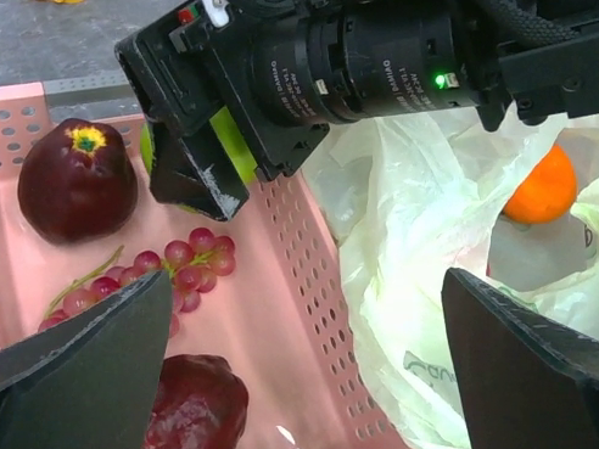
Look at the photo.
From the camera's view, which side of the orange at (x=543, y=197) faces away from the dark maroon fruit at (x=78, y=177), left or right, so a sideways reach there won't hit the dark maroon fruit at (x=78, y=177)? right
If the robot finishes with the dark maroon fruit at (x=78, y=177) and moves on to the orange at (x=543, y=197), is its sideways motion in the image to the right or left? right
